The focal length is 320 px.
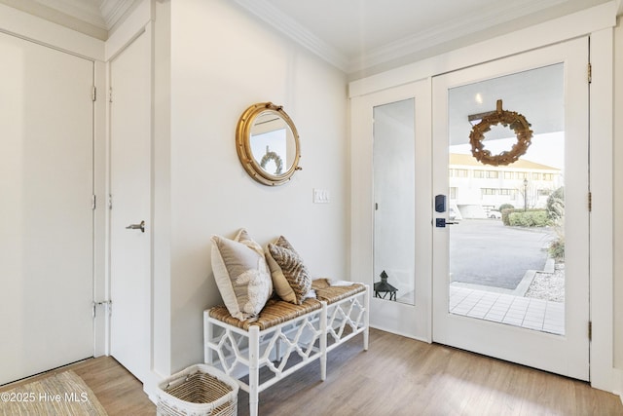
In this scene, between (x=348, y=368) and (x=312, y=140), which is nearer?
(x=348, y=368)

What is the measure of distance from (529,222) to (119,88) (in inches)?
115

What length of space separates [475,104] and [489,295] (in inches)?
54.7

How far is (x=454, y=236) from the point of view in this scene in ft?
7.97

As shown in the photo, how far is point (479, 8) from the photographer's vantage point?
2170 mm

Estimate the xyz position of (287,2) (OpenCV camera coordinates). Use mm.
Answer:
(-158, -1363, 2119)

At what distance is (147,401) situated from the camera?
5.75 feet

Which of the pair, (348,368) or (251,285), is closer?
(251,285)

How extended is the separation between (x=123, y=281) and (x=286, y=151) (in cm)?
141

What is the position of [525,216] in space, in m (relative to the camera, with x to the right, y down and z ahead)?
(1.46, 0.06, 2.19)

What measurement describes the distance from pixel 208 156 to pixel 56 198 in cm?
111

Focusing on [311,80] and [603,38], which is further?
[311,80]

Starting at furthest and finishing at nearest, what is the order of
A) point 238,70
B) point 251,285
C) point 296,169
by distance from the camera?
1. point 296,169
2. point 238,70
3. point 251,285

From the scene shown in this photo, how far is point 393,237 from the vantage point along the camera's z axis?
2.76m

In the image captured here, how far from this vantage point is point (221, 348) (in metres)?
1.72

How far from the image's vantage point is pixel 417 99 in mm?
2562

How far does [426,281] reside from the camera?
2.50 metres

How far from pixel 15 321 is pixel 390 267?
2.61 metres

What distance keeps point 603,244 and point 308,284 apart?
173cm

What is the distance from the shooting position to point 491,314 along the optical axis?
226cm

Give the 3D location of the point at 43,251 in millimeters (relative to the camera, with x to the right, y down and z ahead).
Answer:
(-1696, 277, 2020)

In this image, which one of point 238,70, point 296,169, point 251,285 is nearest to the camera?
point 251,285

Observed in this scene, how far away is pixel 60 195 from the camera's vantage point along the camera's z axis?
209 centimetres
